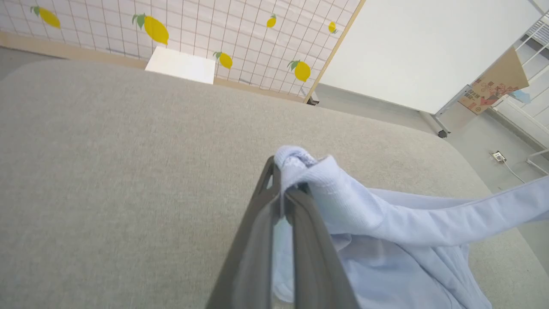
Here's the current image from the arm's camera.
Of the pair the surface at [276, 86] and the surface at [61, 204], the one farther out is the surface at [276, 86].
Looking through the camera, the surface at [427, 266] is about 242 mm away.
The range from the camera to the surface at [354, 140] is 434 mm.
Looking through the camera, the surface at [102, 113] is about 271 mm away.
